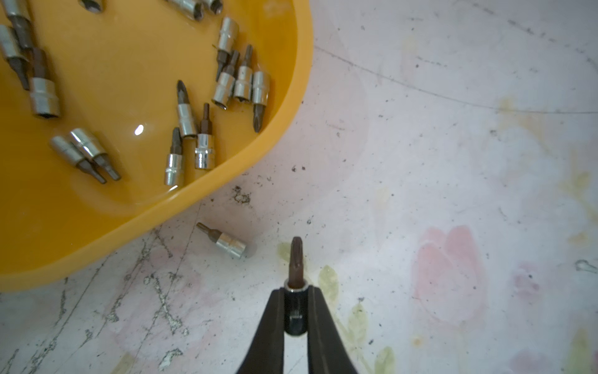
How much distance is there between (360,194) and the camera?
0.470 feet

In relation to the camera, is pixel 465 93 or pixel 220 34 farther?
pixel 465 93

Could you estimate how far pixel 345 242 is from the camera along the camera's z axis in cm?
14.3

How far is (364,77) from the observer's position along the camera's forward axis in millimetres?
142

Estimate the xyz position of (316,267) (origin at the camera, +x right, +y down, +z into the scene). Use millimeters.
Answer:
(15, 54, 142)

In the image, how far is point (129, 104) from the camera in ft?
0.431

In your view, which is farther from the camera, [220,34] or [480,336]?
[480,336]

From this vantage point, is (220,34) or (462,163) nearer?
(220,34)

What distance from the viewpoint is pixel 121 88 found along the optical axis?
13.1cm

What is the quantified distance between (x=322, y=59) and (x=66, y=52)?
0.524 ft

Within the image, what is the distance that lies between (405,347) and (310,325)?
11.9cm

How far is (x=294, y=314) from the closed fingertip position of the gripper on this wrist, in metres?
0.011

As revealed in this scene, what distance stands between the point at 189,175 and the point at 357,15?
149 mm

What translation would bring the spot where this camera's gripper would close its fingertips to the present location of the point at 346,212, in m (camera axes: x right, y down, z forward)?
(0.035, -0.031, 0.048)

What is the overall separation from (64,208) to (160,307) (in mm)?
77

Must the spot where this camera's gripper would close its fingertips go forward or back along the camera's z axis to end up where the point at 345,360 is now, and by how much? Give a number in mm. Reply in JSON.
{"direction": "back", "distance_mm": 36}

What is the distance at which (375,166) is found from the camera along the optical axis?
0.144m

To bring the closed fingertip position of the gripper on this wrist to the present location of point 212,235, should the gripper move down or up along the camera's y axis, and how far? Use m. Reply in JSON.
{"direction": "up", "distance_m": 0.020}

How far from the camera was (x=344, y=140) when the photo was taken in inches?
5.60

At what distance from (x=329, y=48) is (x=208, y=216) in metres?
0.132

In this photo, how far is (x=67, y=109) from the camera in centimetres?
13.0

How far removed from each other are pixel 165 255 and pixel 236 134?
0.087 meters

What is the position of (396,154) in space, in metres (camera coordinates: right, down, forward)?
(0.070, -0.018, 0.144)

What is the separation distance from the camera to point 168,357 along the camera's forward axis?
138 millimetres

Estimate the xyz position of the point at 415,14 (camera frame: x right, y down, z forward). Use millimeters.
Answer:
(83, -107, 144)
